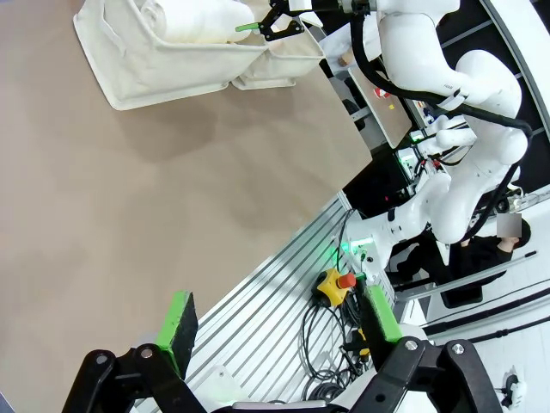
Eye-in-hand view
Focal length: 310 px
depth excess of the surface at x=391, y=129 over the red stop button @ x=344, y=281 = 1153 mm
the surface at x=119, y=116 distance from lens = 402 mm
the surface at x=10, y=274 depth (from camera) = 234 mm
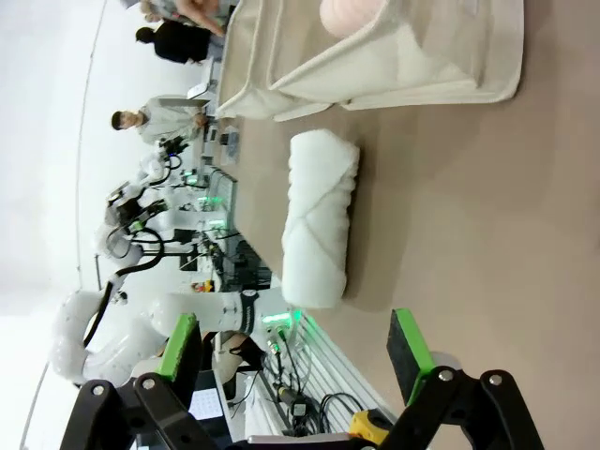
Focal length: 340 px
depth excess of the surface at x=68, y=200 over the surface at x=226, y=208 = 1913 mm
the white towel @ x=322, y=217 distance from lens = 386 mm
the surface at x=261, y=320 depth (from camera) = 907 mm
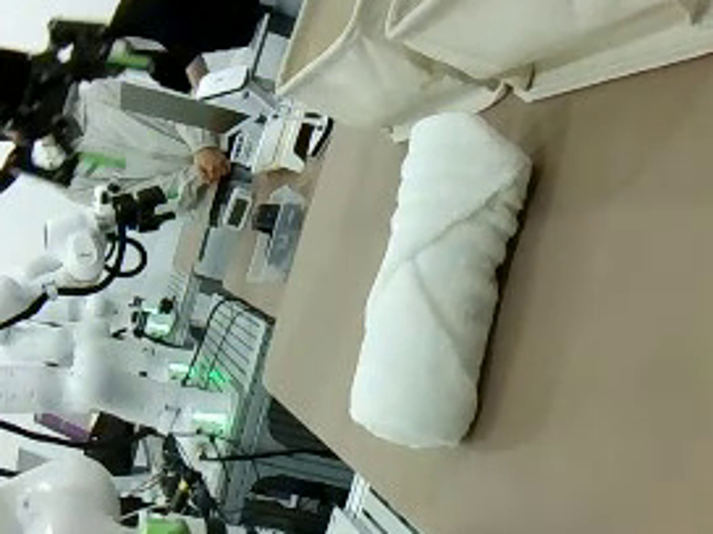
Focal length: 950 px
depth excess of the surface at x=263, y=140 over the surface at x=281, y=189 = 460 mm
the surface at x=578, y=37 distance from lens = 509 mm
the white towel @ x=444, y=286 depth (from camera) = 590 mm
